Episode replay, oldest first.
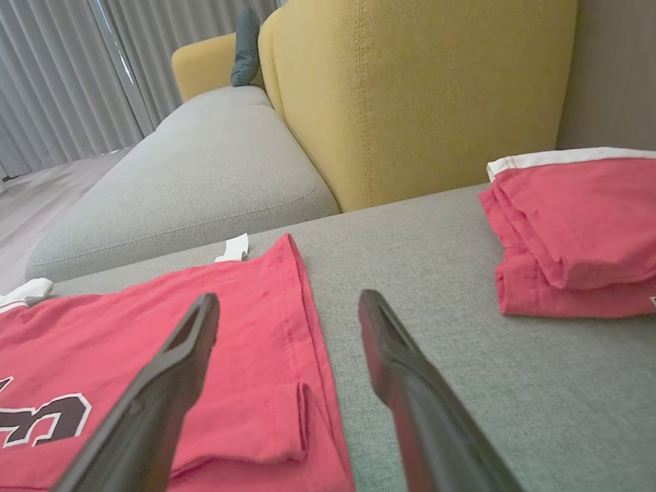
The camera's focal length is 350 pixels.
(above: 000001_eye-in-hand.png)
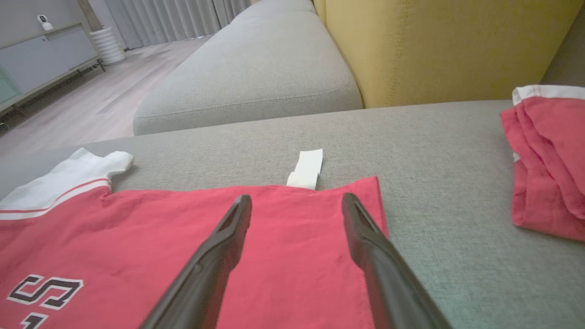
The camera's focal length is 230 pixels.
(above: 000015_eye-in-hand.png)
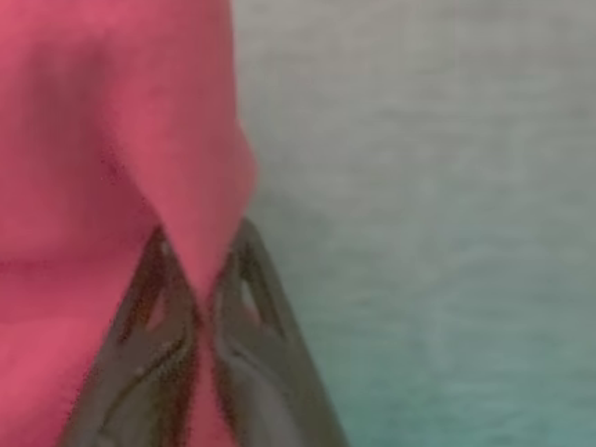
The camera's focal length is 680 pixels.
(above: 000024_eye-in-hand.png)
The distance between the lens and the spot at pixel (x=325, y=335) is 12.7 cm.
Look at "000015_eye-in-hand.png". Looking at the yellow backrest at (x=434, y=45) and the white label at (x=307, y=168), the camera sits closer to the white label.
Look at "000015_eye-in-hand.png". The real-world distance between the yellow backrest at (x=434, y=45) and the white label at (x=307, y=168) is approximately 32.9 cm.
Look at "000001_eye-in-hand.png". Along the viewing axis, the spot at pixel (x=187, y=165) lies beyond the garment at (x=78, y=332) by 47.1 cm.
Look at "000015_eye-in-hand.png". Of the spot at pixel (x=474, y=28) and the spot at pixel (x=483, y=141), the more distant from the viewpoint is the spot at pixel (x=474, y=28).
